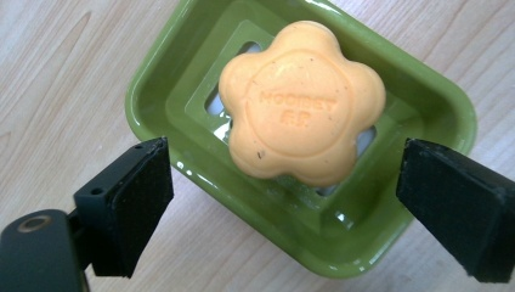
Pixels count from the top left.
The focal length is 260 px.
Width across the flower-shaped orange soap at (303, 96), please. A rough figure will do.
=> 6 cm wide.
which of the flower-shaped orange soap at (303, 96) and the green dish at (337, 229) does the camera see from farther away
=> That would be the green dish.
